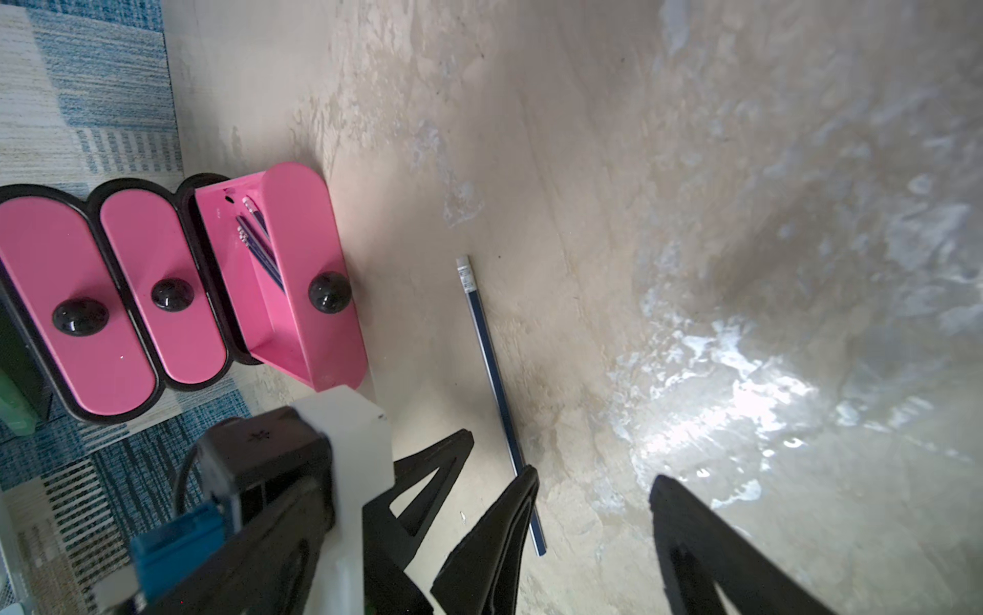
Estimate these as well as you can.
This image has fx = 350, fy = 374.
**How far ahead, along the approach direction, is the shiny black ball knob @ column 80, row 316 from the gripper fingers? [inches] Roughly is fine. Format: JSON**
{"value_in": 7}

**Do we move right or left to line up with the shiny black ball knob @ column 80, row 316? Format: JSON**
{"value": "left"}

